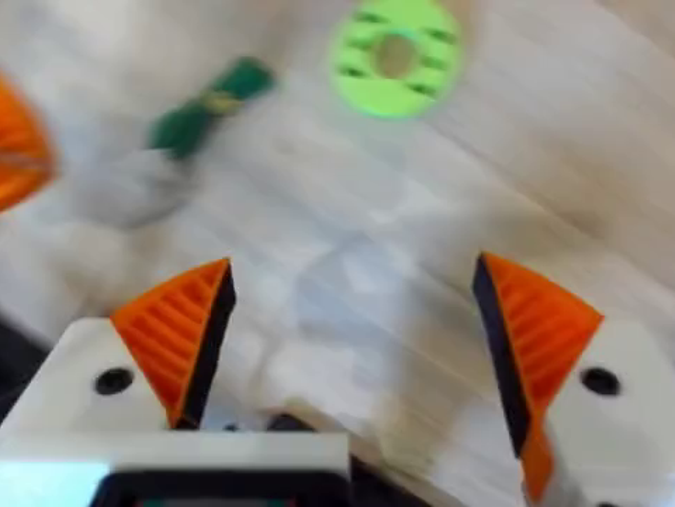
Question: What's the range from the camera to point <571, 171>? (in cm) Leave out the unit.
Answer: 38.8

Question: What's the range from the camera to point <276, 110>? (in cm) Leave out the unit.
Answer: 40.1

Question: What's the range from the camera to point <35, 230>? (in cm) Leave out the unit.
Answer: 42.4

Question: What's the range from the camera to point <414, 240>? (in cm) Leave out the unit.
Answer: 40.1

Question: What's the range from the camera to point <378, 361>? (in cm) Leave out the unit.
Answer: 41.1

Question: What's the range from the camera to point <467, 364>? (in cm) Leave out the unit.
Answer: 40.7

